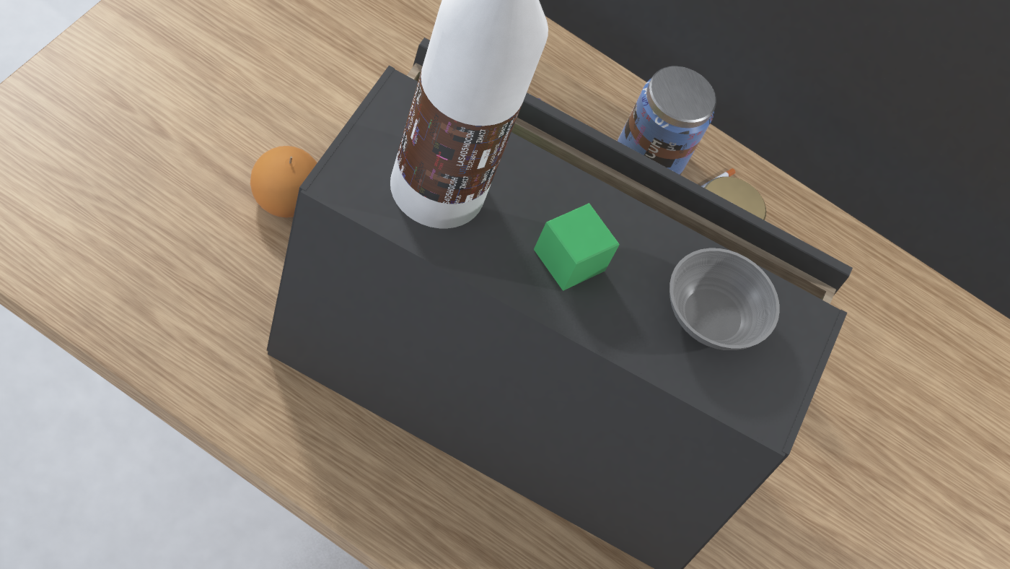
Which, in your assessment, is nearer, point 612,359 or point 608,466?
point 612,359

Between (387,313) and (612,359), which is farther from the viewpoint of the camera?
(387,313)

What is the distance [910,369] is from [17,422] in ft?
4.708

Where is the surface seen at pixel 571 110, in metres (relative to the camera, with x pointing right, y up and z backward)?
(0.082, 0.216, -1.862)

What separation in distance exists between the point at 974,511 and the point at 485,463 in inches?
22.45

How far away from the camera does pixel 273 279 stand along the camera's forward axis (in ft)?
5.385

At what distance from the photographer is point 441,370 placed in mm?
1460

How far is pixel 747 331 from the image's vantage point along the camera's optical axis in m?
1.359

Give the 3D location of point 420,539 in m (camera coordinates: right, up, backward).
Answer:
(-0.085, -0.258, -1.526)

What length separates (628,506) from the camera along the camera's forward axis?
149.7cm

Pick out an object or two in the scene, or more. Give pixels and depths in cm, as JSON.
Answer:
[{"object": "bowl", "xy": [723, 299], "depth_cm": 137.9}]

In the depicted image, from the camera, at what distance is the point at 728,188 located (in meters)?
1.708

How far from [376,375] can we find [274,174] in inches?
10.44

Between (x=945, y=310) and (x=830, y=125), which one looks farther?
(x=830, y=125)

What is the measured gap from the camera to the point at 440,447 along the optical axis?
1578 mm

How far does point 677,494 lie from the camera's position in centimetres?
143.9

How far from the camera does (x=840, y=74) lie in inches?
74.21

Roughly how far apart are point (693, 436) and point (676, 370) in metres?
0.066
